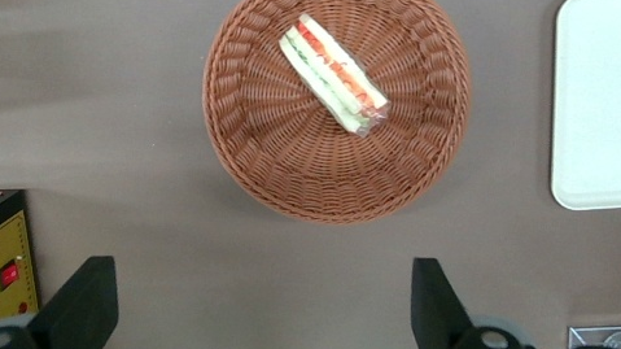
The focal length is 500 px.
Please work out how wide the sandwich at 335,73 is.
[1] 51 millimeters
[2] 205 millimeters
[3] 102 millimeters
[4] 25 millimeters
1
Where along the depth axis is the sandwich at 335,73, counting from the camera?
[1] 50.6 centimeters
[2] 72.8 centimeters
1
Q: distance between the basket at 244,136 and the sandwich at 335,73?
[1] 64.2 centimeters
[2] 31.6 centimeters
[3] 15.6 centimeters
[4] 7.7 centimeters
3
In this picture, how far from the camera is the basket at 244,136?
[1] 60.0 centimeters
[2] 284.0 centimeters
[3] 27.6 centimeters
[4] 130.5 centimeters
1
